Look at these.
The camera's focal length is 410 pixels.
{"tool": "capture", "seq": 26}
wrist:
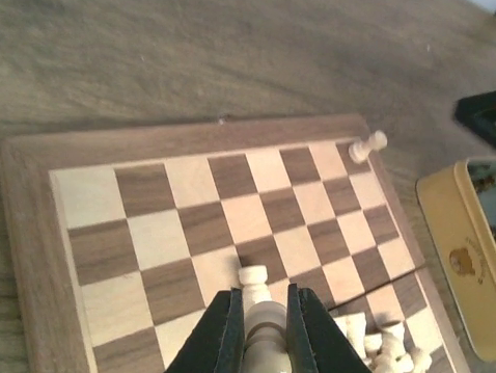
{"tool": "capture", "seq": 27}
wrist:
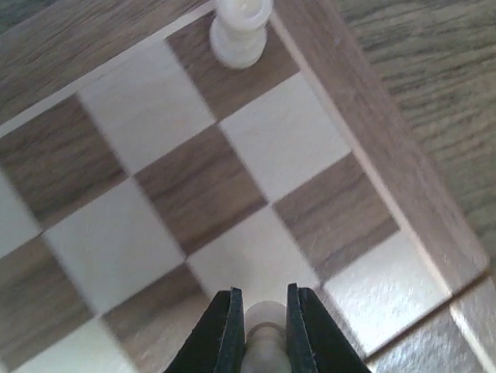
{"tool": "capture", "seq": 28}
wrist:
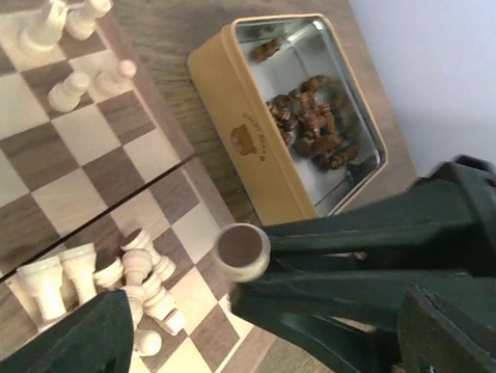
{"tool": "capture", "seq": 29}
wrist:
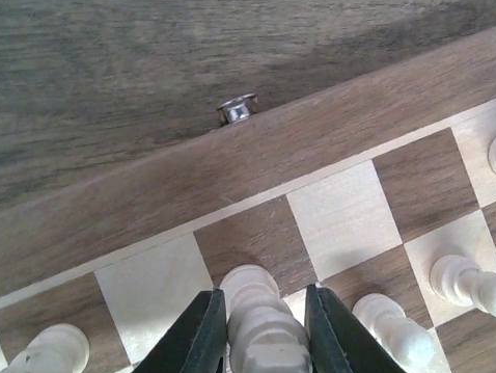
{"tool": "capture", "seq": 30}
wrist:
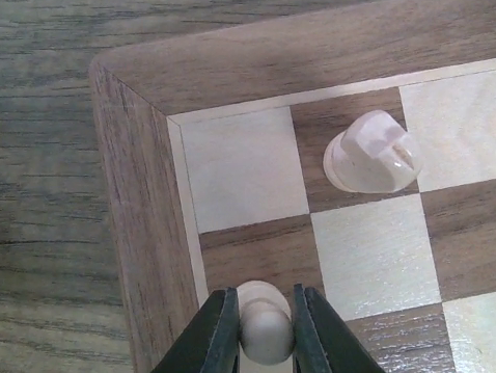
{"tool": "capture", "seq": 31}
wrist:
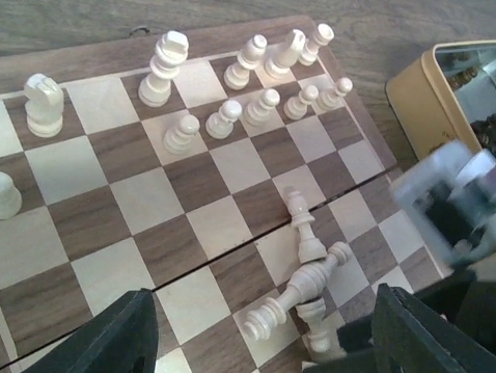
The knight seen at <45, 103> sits 0.183 meters from the camera.
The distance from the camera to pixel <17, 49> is 0.243 meters.
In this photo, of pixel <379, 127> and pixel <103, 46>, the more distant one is pixel <379, 127>.
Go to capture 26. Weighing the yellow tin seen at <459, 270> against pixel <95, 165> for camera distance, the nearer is pixel <95, 165>.
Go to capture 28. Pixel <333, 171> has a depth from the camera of 0.468 meters.
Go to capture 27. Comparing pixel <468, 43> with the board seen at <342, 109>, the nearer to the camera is the board seen at <342, 109>.
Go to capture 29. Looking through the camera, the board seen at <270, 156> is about 0.127 meters away.
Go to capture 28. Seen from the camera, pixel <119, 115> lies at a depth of 0.256 meters.
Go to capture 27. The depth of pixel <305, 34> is 0.125 meters.
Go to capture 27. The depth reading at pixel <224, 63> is 0.124 meters.
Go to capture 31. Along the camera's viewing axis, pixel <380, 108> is 0.363 meters out.
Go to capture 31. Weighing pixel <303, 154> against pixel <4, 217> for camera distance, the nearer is pixel <4, 217>.
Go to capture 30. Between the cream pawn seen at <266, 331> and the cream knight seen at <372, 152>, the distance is 0.044 meters.
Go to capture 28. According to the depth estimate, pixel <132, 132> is 0.259 meters from the camera.
